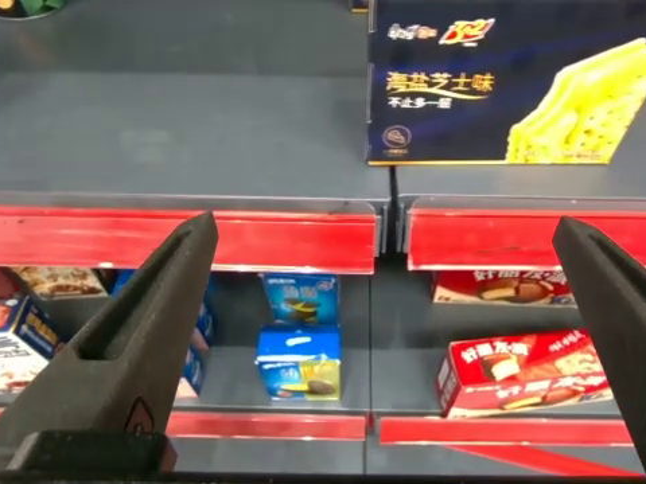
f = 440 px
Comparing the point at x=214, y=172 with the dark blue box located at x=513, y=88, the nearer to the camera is the dark blue box located at x=513, y=88.
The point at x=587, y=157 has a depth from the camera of two hundred seventy-three millimetres.
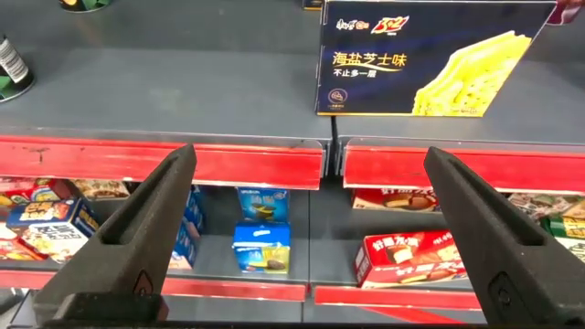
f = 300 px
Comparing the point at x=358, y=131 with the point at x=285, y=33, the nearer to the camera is the point at x=358, y=131.
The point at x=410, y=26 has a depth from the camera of two hundred twenty millimetres.
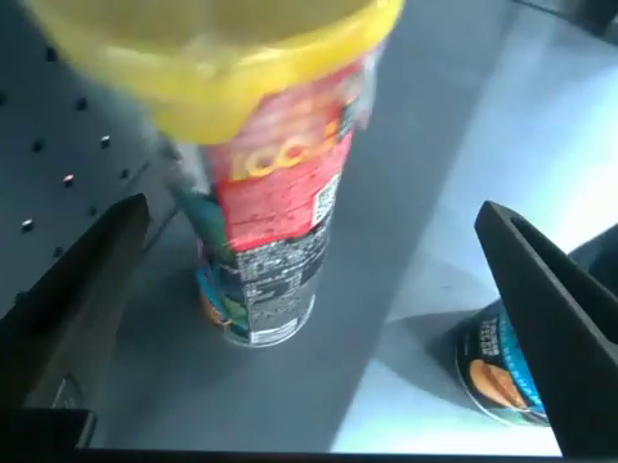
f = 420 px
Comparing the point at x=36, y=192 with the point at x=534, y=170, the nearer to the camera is the point at x=36, y=192.
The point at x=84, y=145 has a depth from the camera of one hundred seventy-one millimetres.
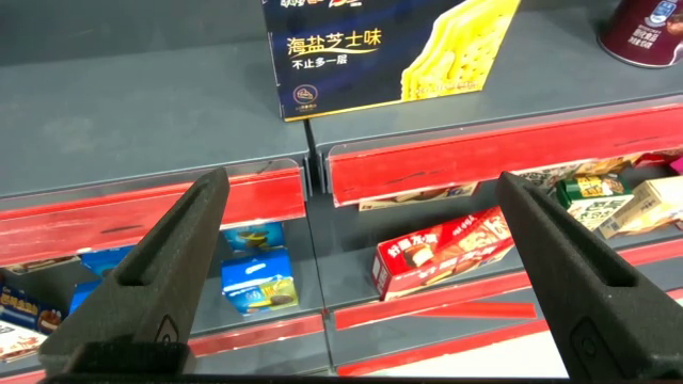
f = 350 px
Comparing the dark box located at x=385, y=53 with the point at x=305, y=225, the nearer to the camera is the dark box located at x=385, y=53.
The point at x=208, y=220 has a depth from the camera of one hundred two millimetres.
